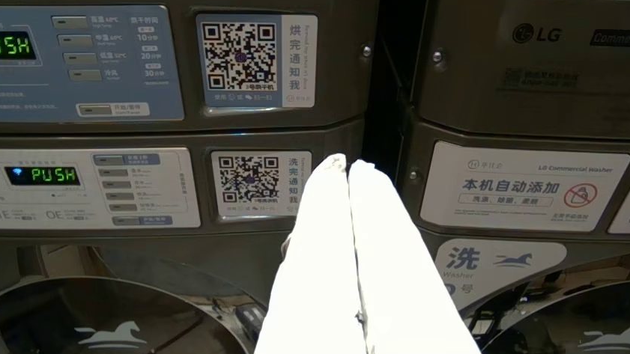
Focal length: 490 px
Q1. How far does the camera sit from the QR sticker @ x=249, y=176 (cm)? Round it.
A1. 51 cm.

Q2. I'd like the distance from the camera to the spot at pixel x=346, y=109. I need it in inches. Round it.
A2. 19 in.

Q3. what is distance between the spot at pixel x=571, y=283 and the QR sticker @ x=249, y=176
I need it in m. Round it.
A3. 0.43 m.

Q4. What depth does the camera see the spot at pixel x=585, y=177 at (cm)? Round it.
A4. 51 cm.

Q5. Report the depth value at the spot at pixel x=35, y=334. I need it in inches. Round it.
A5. 27 in.

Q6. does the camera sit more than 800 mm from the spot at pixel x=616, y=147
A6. No.

